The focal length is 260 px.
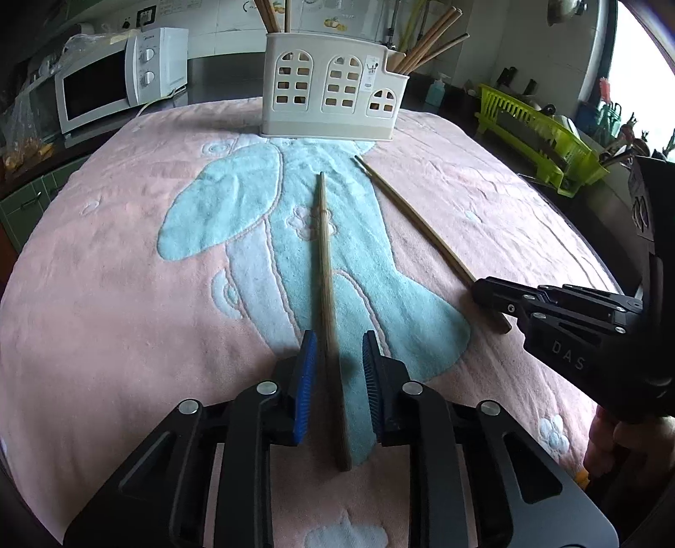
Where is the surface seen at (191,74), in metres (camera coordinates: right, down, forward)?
(-0.587, -0.784, 0.672)

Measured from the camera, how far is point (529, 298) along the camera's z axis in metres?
0.119

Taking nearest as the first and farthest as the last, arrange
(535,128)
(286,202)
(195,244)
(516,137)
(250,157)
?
1. (195,244)
2. (286,202)
3. (250,157)
4. (535,128)
5. (516,137)

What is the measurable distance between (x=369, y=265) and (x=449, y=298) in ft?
0.199

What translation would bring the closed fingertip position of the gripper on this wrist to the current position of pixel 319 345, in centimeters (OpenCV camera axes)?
(-1.1, 0.4, 0.2)

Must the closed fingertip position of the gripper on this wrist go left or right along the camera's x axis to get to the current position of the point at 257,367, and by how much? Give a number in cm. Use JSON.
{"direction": "left", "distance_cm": 4.0}

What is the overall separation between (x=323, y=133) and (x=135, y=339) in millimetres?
314

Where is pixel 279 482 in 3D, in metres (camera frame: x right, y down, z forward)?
(-0.026, 0.090, 0.082)

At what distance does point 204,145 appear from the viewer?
0.265m

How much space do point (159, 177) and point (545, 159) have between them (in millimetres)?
835

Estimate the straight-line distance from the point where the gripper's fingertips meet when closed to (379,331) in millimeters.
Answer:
27

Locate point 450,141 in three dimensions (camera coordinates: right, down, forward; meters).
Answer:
(0.217, -0.258, 0.433)

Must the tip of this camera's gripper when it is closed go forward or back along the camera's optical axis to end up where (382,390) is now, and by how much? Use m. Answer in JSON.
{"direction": "back", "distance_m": 0.053}

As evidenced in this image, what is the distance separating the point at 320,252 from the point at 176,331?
4.10 inches

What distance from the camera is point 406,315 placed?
0.154m

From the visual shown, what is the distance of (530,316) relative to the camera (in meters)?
0.100

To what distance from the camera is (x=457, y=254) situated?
0.200 meters

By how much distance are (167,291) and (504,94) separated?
0.948m

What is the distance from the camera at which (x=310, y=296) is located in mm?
152

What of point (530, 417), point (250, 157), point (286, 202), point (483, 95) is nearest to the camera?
point (530, 417)

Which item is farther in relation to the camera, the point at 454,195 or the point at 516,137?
the point at 516,137

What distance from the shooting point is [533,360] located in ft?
0.466

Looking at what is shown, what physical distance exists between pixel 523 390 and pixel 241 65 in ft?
3.895

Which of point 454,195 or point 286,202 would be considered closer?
point 286,202

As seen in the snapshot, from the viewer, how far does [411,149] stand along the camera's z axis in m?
0.340

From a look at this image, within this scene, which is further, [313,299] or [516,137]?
[516,137]

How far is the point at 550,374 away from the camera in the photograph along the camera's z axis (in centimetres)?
13.5
